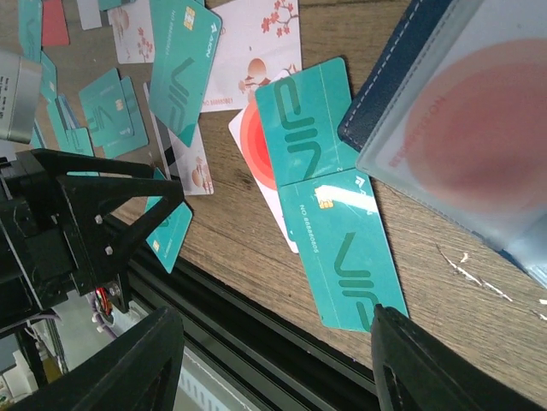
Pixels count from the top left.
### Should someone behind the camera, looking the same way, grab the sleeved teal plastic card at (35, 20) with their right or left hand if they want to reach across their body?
Right

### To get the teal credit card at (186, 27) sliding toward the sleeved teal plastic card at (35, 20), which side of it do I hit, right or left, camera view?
Right

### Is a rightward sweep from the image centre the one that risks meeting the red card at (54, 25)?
No

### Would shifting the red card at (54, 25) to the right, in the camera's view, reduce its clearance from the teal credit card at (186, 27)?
Yes

